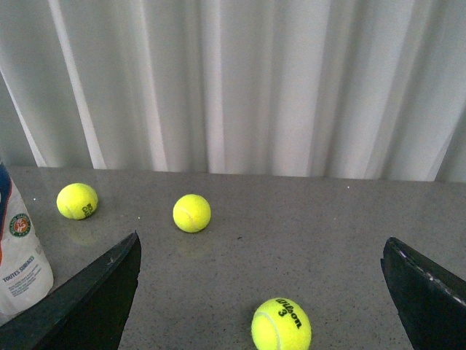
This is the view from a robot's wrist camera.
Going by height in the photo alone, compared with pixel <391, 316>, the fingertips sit higher.
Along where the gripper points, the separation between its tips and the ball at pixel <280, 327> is 108 mm.
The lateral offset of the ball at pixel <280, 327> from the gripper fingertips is 41 mm to the right.
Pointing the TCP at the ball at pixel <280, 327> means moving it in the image down.
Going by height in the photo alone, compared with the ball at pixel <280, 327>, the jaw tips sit higher.
